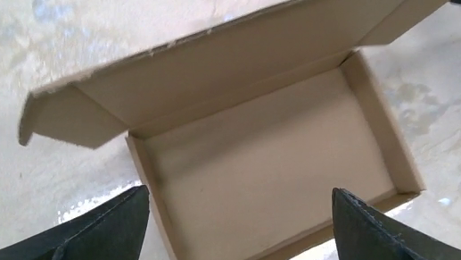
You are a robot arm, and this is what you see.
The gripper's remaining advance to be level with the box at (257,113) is 13.7 cm.
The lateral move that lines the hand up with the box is 0.8 cm right.
